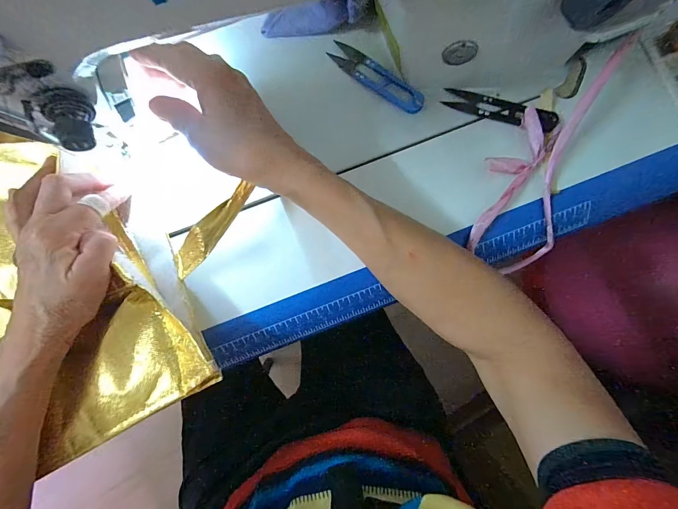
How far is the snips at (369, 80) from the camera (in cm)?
30.2
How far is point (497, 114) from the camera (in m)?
0.284
